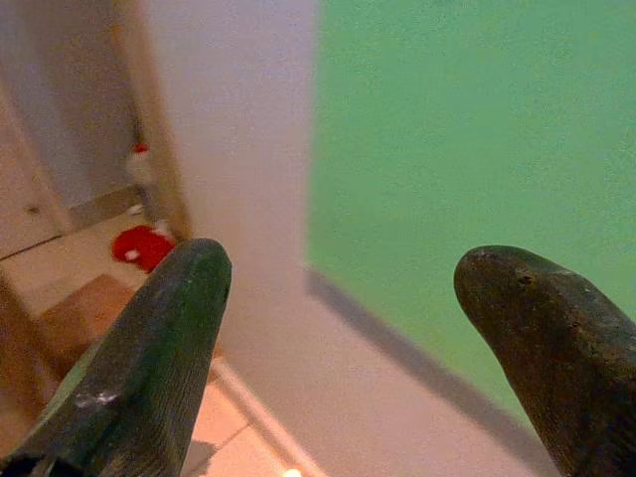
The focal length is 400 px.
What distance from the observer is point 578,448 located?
6.6cm

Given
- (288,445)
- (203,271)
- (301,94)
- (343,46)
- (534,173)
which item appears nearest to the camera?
(203,271)

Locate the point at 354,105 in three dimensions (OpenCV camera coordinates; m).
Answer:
(0.027, -0.088, 0.274)

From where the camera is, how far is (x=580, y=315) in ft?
0.217

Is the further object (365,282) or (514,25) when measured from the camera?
(365,282)

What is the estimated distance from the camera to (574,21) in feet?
0.557

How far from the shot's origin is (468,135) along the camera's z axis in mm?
224

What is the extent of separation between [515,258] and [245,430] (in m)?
0.862

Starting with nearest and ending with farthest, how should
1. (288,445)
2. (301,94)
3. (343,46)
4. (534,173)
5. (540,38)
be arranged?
(540,38) → (534,173) → (343,46) → (301,94) → (288,445)

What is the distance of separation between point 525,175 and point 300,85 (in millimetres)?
184

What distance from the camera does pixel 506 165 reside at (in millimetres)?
215

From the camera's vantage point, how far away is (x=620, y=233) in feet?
0.617

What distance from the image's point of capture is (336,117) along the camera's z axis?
29.1cm

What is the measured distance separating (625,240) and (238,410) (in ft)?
2.675

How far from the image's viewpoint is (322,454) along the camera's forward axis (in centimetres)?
67.1

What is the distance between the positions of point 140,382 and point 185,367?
1.3 centimetres

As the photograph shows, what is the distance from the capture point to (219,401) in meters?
0.866

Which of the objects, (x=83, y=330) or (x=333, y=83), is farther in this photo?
(x=83, y=330)

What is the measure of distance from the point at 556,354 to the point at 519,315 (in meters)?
0.011

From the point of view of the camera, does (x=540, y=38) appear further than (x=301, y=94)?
No

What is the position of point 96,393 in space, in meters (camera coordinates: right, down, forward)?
(-0.030, 0.022, 0.056)

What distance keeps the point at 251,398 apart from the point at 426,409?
0.502 m

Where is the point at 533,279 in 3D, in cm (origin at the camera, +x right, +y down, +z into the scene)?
(4.2, 0.9, 7.6)
